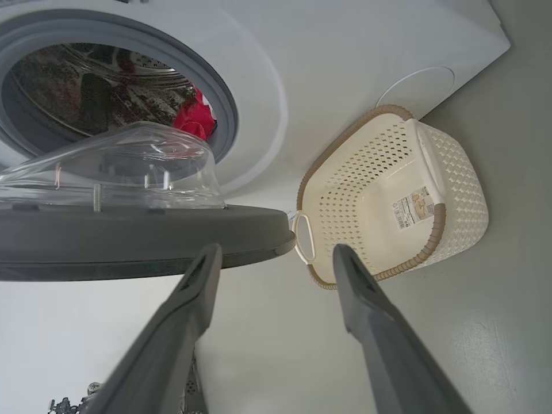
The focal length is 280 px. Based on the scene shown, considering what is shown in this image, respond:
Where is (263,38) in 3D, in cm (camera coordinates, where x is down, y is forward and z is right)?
(-18.0, 31.5, -1.4)

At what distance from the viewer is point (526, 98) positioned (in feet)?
1.244

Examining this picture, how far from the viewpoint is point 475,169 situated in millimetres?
431

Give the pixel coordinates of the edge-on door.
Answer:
[73,236]

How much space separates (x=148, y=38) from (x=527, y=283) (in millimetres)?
547

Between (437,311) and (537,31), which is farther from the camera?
(437,311)

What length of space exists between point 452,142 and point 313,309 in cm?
54.5

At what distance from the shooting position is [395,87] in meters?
0.411

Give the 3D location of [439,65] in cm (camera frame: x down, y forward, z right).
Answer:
(-18.7, 38.8, 21.5)

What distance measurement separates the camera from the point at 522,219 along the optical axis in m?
0.373

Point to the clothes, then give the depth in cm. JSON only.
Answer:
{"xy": [194, 121], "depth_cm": 55.0}

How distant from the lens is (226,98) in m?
0.407

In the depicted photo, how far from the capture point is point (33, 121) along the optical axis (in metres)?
0.427

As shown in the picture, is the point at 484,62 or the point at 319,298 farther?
the point at 319,298

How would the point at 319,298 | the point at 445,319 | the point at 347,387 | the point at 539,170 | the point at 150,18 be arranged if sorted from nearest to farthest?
the point at 150,18
the point at 539,170
the point at 445,319
the point at 347,387
the point at 319,298

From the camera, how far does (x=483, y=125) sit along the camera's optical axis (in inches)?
16.80

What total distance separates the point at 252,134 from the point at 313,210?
22.0cm

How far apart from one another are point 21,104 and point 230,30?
334mm

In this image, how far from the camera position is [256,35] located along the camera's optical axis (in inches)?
12.21
